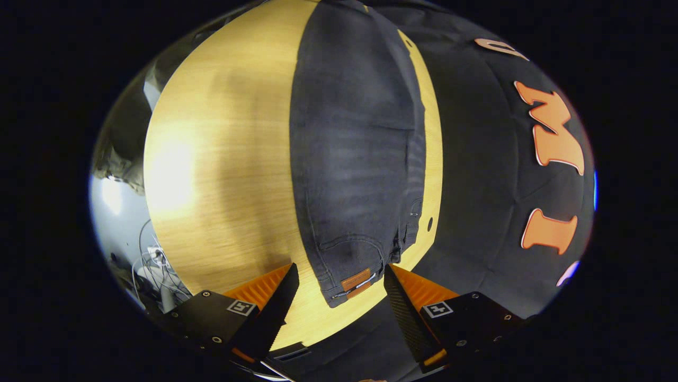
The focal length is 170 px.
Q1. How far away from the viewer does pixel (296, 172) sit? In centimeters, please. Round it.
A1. Pixel (296, 172) sits about 14 cm away.

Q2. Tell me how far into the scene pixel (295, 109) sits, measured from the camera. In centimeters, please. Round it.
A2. Pixel (295, 109) sits about 13 cm away.

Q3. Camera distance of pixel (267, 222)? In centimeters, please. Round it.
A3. It's roughly 14 cm from the lens.

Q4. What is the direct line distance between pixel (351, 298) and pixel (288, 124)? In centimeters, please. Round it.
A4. 30 cm or so.

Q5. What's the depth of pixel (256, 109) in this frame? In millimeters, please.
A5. I'd say 113 mm.

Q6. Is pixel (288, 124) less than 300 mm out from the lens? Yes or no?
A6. Yes

